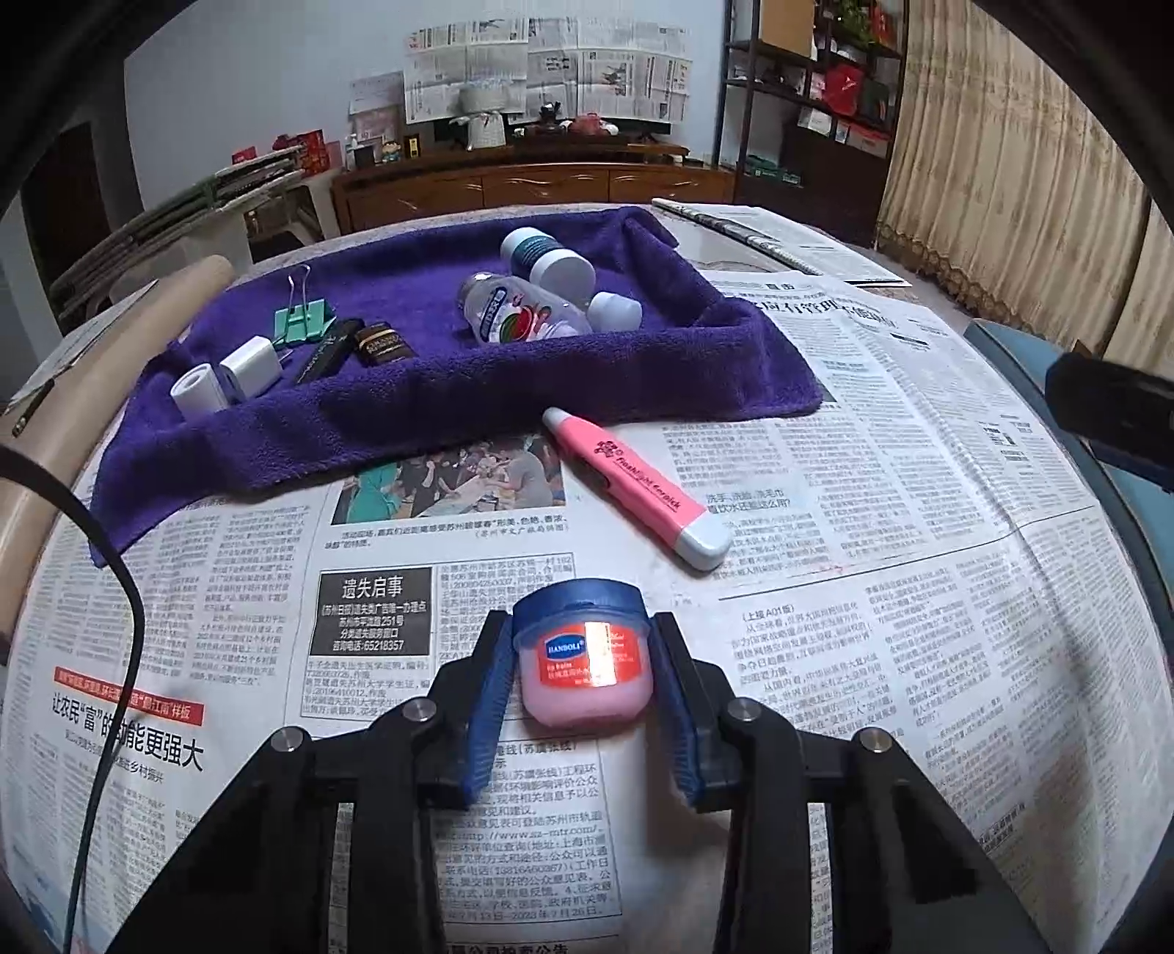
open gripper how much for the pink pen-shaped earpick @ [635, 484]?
The true width of the pink pen-shaped earpick @ [635, 484] is 1.8 cm.
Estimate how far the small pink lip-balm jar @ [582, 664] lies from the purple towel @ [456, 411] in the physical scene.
The estimated distance from the small pink lip-balm jar @ [582, 664] to the purple towel @ [456, 411] is 10.7 cm.
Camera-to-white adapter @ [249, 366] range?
The depth of the white adapter @ [249, 366] is 18.5 cm.
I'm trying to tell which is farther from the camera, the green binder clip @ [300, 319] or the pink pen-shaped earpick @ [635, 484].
In terms of distance to the camera, between the green binder clip @ [300, 319] and the pink pen-shaped earpick @ [635, 484] the larger belongs to the green binder clip.
